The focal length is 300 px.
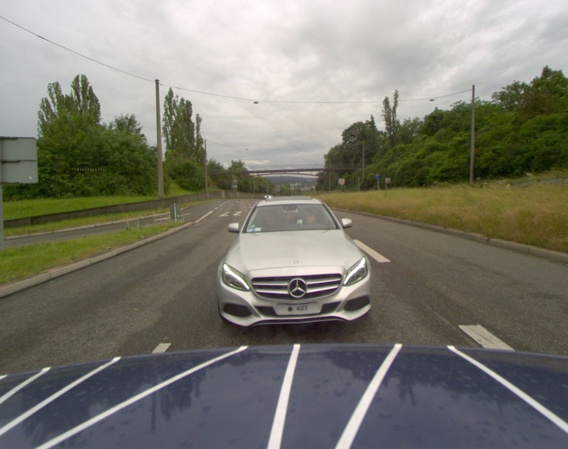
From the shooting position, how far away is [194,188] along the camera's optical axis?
2011 inches

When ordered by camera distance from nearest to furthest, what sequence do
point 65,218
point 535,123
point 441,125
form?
point 65,218
point 535,123
point 441,125

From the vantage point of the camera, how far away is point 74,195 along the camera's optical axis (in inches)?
1099

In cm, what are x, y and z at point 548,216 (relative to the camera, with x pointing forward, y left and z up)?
(720, -664, 20)

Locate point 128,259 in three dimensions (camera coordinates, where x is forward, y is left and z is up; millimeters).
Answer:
(8443, 4167, -894)

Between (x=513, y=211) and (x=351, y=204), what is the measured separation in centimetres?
1277

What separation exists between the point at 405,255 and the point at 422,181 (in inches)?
1527

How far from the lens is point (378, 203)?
677 inches

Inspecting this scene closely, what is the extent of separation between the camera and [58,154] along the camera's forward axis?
90.2ft

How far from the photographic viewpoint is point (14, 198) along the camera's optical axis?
27185 millimetres

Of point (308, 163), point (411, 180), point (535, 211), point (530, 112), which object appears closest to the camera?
point (535, 211)

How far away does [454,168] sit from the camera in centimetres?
3625

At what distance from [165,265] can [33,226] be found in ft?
57.6

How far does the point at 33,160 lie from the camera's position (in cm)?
1002

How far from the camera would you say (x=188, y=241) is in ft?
35.6

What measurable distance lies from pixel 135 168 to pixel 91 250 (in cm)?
2393

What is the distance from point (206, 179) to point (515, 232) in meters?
53.8

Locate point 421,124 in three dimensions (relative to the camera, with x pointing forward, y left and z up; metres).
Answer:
(75.68, -36.70, 26.51)

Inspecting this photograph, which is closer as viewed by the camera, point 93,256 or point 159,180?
point 93,256

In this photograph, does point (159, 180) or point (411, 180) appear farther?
point (411, 180)

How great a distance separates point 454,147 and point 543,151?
14851mm

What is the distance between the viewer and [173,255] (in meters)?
8.66
